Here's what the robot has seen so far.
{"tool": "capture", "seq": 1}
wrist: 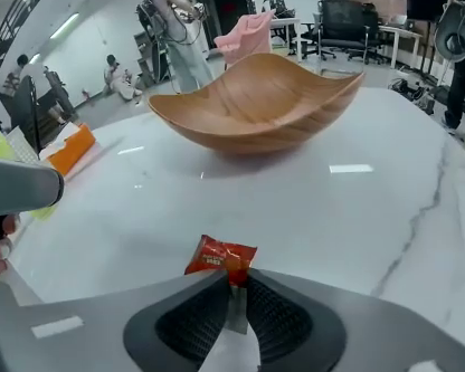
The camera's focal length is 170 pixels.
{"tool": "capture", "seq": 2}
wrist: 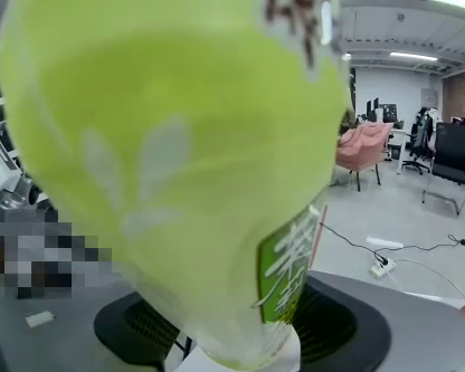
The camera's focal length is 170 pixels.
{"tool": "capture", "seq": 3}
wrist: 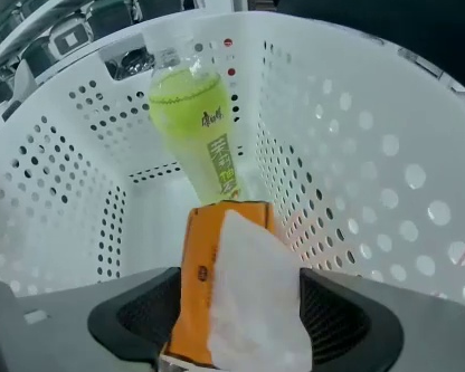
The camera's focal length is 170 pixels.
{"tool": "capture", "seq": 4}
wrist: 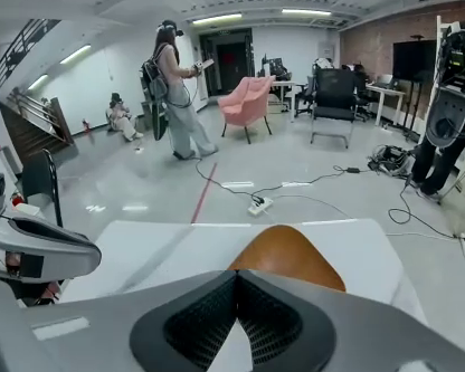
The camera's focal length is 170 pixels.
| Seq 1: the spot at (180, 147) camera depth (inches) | 10.6 |
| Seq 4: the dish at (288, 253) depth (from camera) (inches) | 14.5 |
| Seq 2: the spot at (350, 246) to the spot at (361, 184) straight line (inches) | 53.6 |
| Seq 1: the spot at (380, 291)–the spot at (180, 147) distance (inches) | 11.9 |
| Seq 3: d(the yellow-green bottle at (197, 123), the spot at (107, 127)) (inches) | 6.0 |
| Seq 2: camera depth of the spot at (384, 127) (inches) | 66.5 |
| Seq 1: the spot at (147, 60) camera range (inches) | 126.7 |
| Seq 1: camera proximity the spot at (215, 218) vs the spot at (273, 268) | spot at (273, 268) |
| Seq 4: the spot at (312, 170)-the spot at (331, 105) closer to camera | spot at (312, 170) |
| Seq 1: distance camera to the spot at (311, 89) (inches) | 8.4 |
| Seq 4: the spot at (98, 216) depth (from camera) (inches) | 52.7 |
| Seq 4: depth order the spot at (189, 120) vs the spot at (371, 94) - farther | spot at (371, 94) |
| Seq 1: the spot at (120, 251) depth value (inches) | 6.3 |
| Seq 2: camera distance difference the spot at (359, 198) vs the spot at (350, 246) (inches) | 23.5 |
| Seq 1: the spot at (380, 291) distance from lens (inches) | 3.4 |
